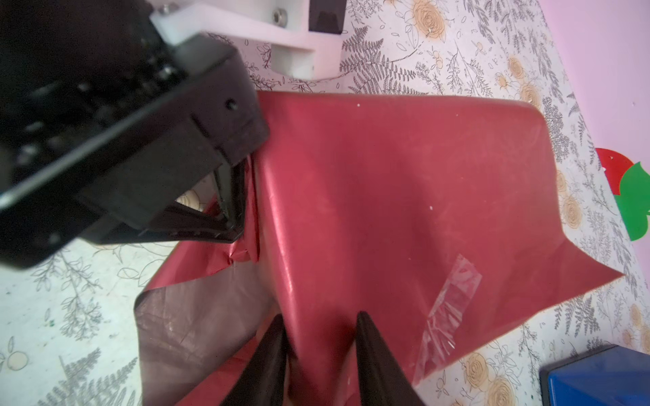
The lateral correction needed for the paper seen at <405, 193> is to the right.
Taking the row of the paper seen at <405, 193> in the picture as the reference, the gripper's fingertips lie below it.
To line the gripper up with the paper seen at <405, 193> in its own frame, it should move 1.7 inches right and 1.5 inches up.
